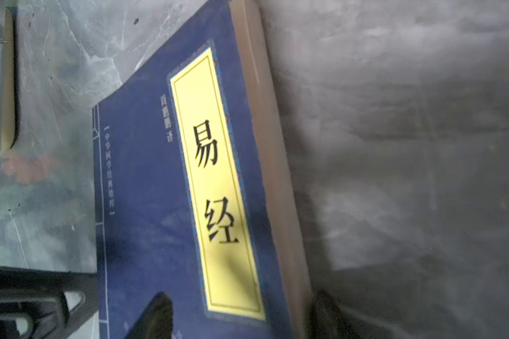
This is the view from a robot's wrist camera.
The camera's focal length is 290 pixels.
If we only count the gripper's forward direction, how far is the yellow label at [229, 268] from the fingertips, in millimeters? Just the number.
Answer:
12
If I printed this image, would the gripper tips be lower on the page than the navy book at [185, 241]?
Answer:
yes
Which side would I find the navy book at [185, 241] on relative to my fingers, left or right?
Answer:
left
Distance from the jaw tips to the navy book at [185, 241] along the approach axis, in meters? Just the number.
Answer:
0.029
